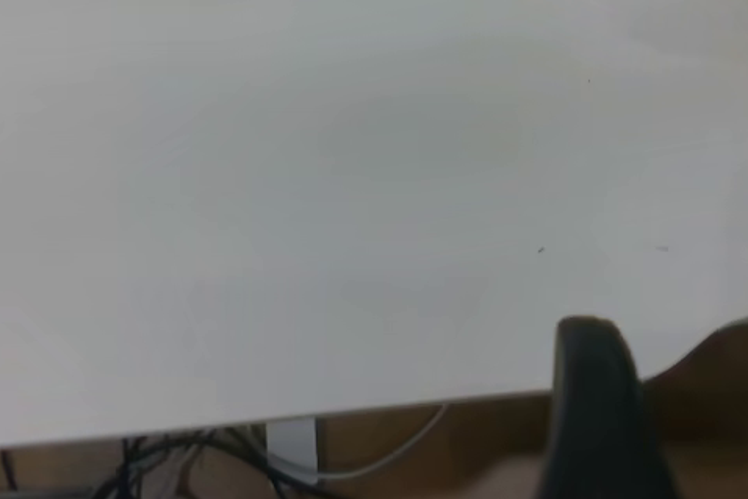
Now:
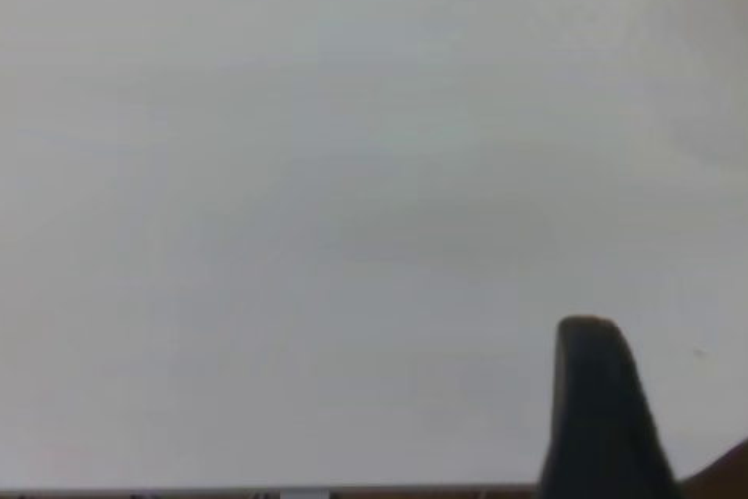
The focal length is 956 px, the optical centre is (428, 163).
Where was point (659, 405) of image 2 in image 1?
[627, 304]
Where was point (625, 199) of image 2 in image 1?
[582, 96]
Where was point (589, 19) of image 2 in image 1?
out of view
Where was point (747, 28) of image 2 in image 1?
out of view
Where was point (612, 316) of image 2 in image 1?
[576, 219]
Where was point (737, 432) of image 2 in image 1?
[706, 324]
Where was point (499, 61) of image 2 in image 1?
out of view
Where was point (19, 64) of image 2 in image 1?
out of view
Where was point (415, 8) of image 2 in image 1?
out of view
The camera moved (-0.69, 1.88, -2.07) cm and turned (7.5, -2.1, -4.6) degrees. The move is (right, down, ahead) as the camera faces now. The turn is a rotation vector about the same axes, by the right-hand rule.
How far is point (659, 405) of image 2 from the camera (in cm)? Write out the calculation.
Match in image 1: (627, 304)
Lens distortion: small
Corrected for the turn = (627, 304) rotated by (-7.5, 2.1, 4.6) degrees = (653, 455)
Disparity in y = 455 - 405 = 50 px
Pixels from centre = 455 - 163 = 292 px
Depth = (focal length * move down - pixels from centre * move ahead) / disparity = (956 * 1.88 - 292 * (-2.07)) / 50 = (1797.28 - (-604.44)) / 50 = 2401.72 / 50 = 48.0 cm
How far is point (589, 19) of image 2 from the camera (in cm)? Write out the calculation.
Match in image 1: out of view, so can't triangulate
Depth by eye: about 57.9 cm
